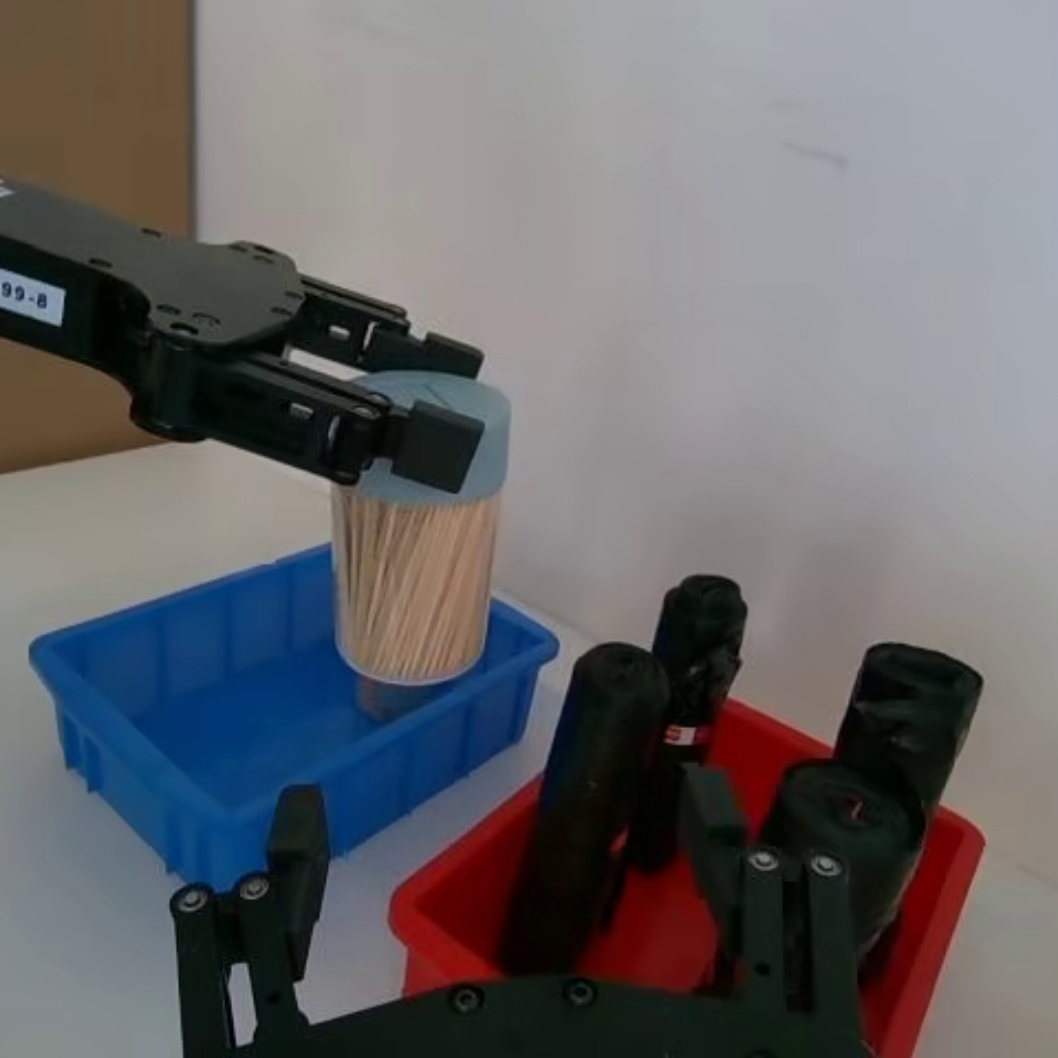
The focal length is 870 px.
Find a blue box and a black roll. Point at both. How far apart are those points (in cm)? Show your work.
Blue box: pixel (206, 699), depth ≈ 52.9 cm
Black roll: pixel (616, 699), depth ≈ 31.2 cm
Gap in the image plane ≈ 22.1 cm
Depth gap = 52.9 − 31.2 = 21.7 cm
Straight-line distance = √(gap in the image plane² + depth gap²) = √(22.1² + 21.7²) = 31.0 cm
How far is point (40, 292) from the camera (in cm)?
20.0
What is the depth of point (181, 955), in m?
0.127
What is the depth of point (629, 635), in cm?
64.2
